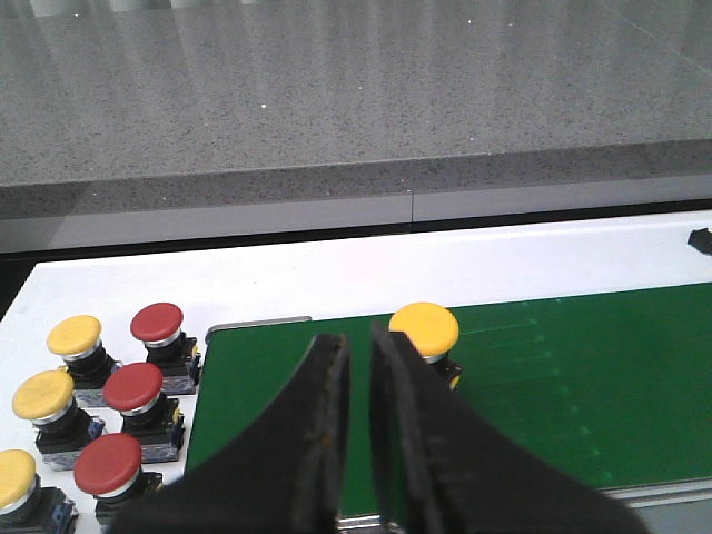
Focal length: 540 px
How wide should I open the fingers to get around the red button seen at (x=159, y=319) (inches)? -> 1.5 inches
